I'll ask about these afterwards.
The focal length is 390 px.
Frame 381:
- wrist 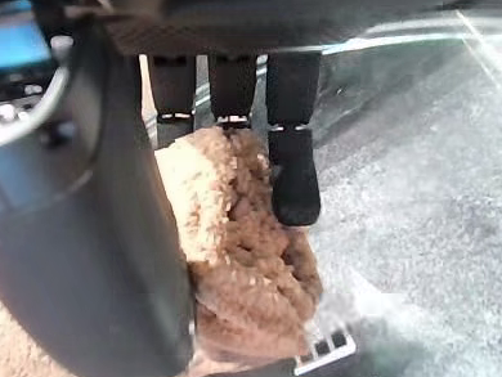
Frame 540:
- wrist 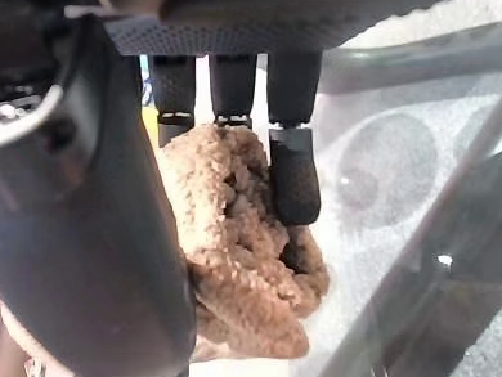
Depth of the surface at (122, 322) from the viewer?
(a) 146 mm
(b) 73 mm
(b)
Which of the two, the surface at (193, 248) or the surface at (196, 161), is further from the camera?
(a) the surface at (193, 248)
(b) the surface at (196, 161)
(b)
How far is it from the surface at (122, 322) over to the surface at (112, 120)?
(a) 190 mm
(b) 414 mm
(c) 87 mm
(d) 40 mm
(d)
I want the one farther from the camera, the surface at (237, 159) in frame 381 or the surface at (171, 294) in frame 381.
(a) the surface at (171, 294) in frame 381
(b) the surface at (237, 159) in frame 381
(b)
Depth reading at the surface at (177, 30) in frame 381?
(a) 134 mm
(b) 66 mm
(b)
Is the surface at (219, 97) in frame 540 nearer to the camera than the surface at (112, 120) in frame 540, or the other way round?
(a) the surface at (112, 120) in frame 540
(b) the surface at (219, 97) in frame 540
(a)
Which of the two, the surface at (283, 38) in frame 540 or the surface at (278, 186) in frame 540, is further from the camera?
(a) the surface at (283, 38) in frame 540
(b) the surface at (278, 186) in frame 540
(b)
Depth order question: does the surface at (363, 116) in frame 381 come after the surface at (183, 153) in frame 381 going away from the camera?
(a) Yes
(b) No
(a)
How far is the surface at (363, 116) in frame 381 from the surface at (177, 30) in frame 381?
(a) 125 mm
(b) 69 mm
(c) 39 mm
(a)
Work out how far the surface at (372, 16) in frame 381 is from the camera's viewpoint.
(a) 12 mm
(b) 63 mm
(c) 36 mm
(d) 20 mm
(b)
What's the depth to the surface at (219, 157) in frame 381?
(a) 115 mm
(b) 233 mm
(a)
